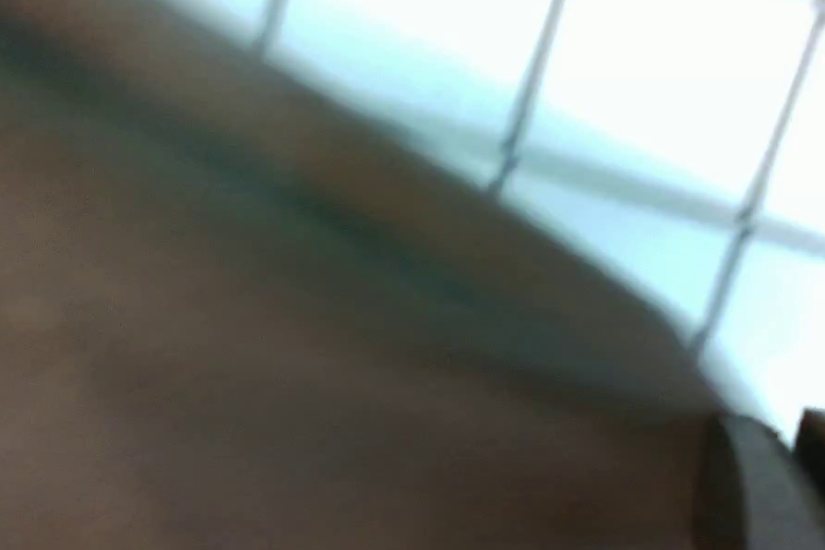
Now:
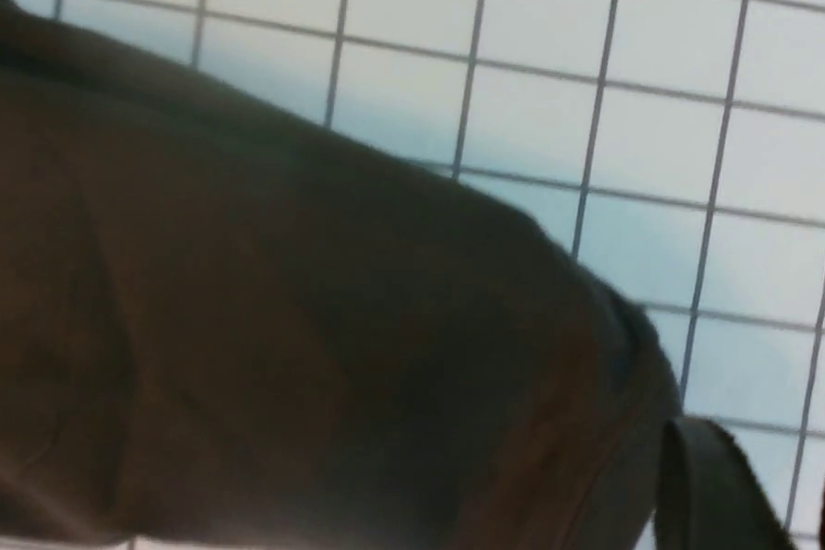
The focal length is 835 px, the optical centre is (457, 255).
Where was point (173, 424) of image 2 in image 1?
out of view
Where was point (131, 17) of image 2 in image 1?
out of view
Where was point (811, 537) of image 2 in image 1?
on the gripper
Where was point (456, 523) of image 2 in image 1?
out of view
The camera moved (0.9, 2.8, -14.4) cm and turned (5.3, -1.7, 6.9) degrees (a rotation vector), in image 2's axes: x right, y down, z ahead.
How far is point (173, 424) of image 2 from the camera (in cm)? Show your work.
Same point in image 1: out of view, so can't triangulate
Estimated depth ≈ 24.7 cm
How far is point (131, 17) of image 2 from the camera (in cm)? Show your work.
Same point in image 1: out of view, so can't triangulate
Estimated depth ≈ 29.3 cm
